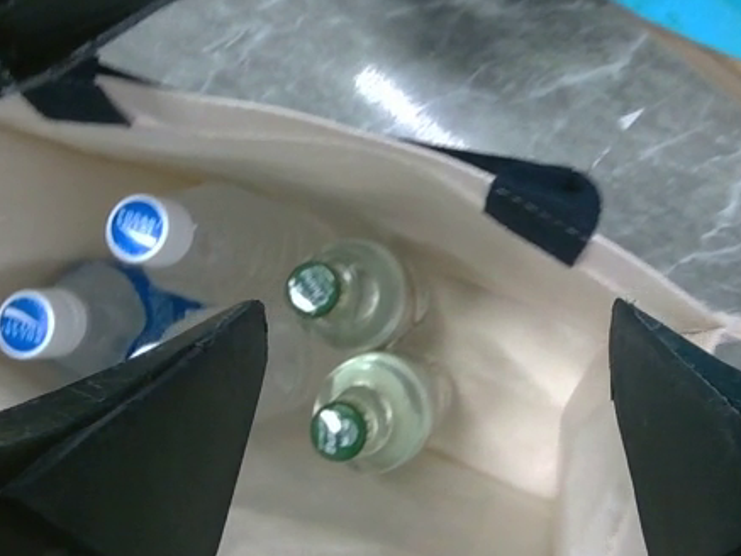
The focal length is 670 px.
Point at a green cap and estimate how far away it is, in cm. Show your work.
Pixel: (339, 431)
Edge pixels: (339, 402), (339, 460)
Size in the image = 460 - 402 = 58 px
Actual size ≈ 2.6 cm
Distance = focal length * actual size / size in the image = 670 * 2.6 / 58 = 30.0 cm
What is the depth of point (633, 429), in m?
0.13
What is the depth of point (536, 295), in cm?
44.3
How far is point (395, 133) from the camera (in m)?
0.50
